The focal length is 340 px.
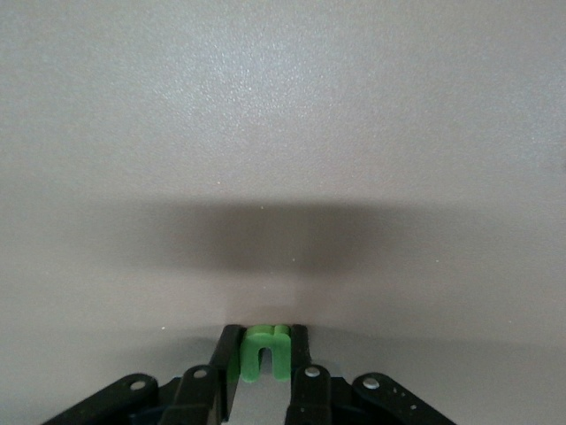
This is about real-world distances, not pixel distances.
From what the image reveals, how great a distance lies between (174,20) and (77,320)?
0.438ft

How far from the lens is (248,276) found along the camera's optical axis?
151 mm

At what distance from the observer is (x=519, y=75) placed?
0.140m

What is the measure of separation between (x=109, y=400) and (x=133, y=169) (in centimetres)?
8.5

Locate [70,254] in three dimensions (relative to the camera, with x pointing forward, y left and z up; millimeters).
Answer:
(147, 93, -16)

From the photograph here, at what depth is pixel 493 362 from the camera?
0.162 metres

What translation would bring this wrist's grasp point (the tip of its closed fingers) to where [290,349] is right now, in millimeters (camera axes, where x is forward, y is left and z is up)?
(-17, -12, 5)

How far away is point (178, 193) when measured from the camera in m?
0.144

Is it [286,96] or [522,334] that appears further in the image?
[522,334]

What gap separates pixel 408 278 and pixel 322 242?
0.139 feet

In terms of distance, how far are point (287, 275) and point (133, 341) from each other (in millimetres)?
76

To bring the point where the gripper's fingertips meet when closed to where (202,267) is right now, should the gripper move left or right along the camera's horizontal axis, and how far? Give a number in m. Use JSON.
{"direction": "left", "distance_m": 0.026}

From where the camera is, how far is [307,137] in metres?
0.142

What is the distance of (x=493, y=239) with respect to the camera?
15.1 centimetres

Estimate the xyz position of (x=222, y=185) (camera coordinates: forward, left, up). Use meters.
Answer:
(0.144, 0.027, 0.013)

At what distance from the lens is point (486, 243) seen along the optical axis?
0.151 metres

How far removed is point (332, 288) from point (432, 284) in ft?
0.149

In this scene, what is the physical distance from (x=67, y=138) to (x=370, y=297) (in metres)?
0.145

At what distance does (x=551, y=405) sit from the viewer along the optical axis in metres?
0.166

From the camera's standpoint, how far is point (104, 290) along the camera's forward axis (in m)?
0.150

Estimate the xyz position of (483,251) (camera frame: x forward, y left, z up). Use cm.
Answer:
(15.2, -8.8, -1.5)

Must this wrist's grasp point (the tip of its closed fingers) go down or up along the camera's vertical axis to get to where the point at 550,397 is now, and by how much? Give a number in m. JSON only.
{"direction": "down", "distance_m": 0.026}

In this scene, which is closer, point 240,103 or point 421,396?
point 240,103

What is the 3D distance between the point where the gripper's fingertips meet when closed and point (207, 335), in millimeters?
28
